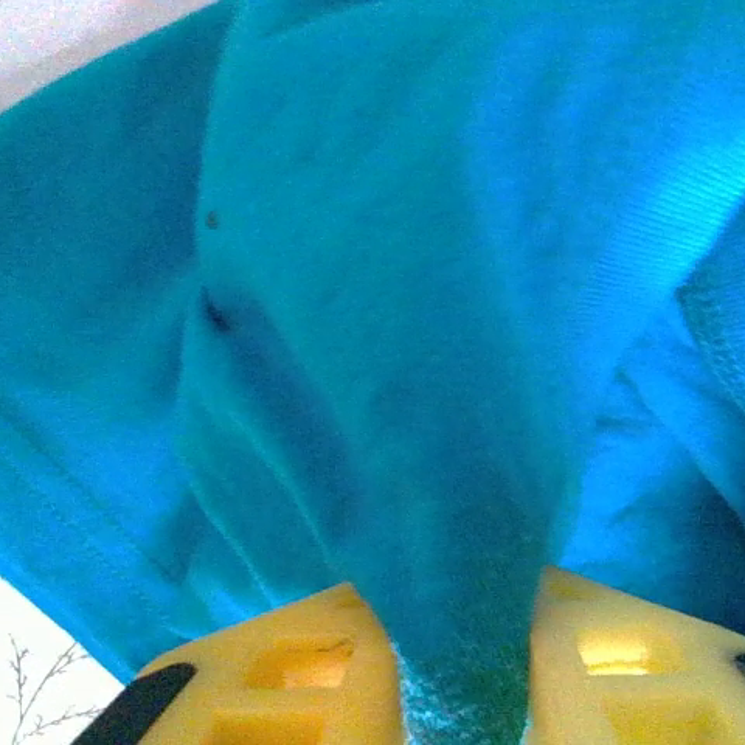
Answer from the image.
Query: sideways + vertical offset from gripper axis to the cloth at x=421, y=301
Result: left 0.6 cm, up 4.4 cm
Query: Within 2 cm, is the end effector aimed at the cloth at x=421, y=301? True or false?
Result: false
